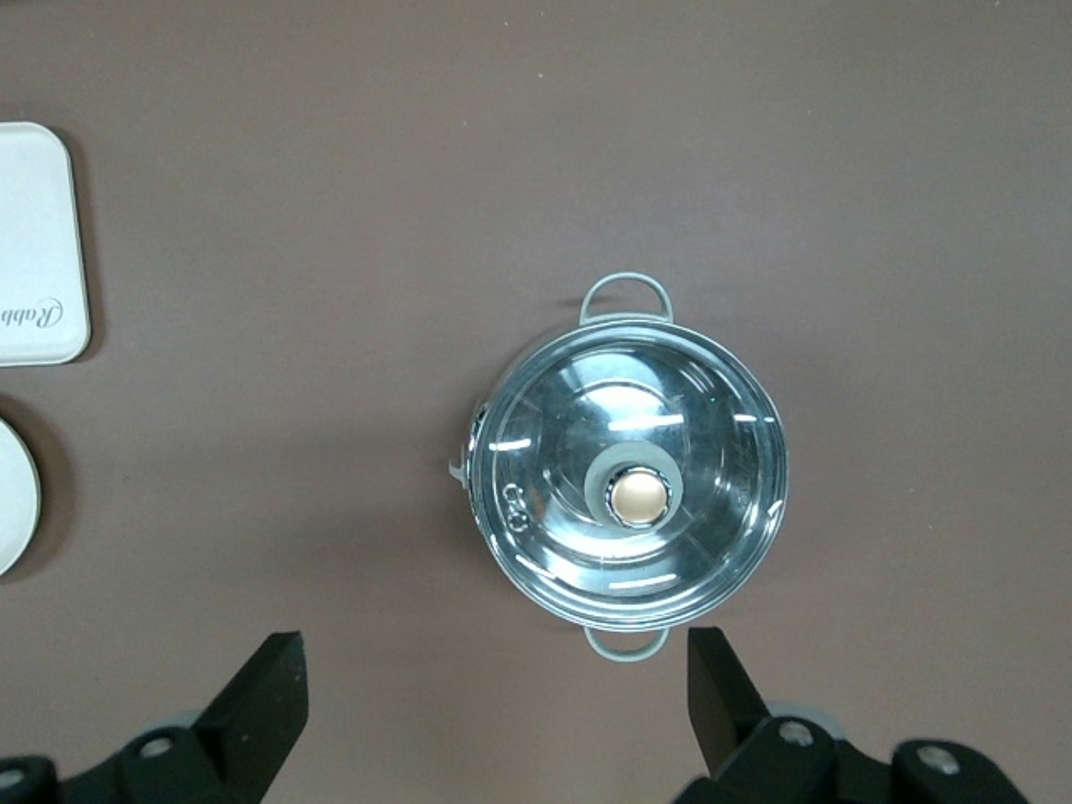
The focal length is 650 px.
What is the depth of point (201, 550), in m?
0.636
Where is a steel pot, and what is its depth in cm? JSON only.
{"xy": [623, 468], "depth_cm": 45.0}
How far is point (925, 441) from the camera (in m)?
0.613
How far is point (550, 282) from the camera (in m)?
0.603
